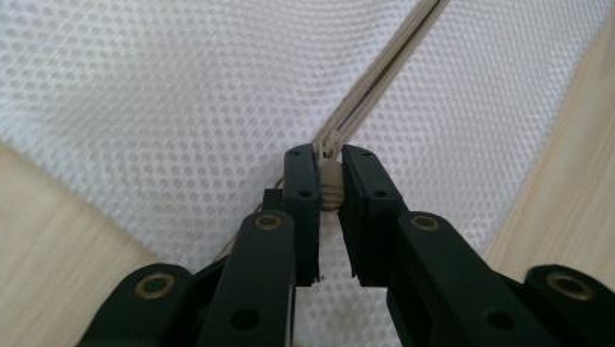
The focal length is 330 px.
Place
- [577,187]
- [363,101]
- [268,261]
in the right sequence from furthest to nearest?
[577,187], [363,101], [268,261]

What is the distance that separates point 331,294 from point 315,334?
0.049 ft

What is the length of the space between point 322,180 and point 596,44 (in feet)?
0.61

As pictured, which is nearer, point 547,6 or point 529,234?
point 529,234

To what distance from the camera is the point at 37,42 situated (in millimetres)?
116

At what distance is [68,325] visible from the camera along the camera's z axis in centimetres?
10.3

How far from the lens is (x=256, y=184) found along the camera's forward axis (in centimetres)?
12.3

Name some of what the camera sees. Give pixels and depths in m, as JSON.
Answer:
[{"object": "zipper", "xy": [378, 76], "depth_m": 0.141}]

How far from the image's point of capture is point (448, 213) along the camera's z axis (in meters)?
0.14

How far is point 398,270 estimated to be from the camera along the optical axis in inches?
2.98

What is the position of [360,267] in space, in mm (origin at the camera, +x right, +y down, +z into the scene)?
(13, 23, 80)

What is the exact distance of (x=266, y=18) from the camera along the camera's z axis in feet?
0.45

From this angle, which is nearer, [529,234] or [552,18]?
[529,234]

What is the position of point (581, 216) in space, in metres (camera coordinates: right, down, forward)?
(0.129, 0.020, 0.155)

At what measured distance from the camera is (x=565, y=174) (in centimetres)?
15.8

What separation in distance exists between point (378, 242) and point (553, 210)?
12.2cm

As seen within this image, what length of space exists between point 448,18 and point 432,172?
7.6 centimetres

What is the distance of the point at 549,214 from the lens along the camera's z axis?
0.495 feet
